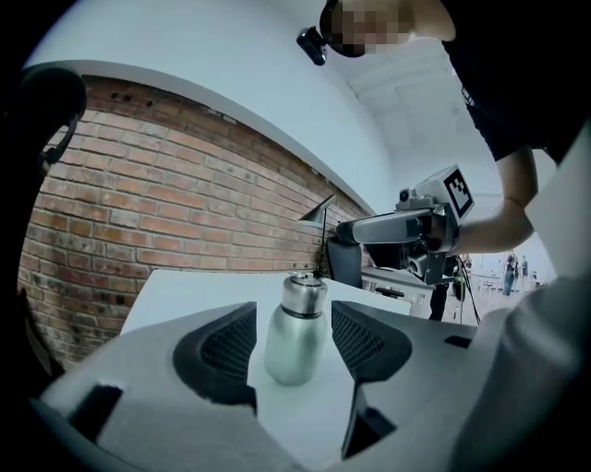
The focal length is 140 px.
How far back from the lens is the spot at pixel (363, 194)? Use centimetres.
119.4 cm

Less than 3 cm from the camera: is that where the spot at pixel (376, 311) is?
no

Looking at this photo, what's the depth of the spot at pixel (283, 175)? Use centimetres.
73.6 cm

